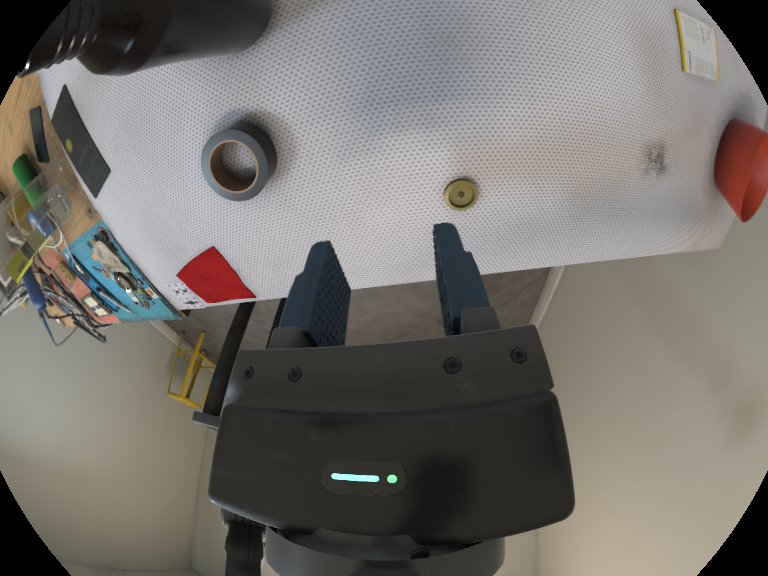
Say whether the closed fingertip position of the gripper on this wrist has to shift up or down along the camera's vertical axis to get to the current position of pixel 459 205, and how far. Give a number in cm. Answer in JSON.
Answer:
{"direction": "up", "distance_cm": 5.1}

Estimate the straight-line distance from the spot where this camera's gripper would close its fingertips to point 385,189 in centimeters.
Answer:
7.9

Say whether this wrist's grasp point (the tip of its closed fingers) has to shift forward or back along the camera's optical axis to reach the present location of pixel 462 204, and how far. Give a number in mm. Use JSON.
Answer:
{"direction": "forward", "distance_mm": 57}

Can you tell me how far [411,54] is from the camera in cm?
10.8

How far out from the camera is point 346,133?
149mm

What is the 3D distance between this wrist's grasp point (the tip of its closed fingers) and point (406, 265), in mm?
112

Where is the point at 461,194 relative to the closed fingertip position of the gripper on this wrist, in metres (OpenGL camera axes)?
(0.057, 0.057, -0.049)

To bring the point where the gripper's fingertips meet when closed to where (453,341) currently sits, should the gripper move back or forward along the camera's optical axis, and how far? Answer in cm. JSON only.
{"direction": "back", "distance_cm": 6.6}

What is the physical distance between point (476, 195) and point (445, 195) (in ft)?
0.08

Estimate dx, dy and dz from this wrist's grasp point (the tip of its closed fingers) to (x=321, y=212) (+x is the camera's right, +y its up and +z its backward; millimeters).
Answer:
(-53, 47, -67)

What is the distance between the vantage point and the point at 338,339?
116 millimetres

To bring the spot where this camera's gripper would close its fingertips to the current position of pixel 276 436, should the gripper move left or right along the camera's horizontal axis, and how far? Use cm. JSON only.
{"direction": "left", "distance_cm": 2.9}

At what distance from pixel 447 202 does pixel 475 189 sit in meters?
0.02

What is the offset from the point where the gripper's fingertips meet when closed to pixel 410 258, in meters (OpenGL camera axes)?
(0.023, 0.013, -0.104)

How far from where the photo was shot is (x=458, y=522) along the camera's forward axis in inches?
1.37

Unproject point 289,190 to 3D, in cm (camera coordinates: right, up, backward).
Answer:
(-7.4, 7.6, -18.2)

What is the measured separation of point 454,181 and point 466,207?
0.02 metres

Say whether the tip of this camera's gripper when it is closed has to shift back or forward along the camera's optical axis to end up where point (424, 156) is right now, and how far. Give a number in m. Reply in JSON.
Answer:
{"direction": "forward", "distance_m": 0.031}

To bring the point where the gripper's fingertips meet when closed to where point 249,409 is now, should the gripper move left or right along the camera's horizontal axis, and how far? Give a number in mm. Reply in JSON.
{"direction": "left", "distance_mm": 40}

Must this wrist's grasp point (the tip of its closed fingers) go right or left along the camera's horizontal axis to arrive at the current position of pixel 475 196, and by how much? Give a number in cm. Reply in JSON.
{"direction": "right", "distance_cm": 6.8}
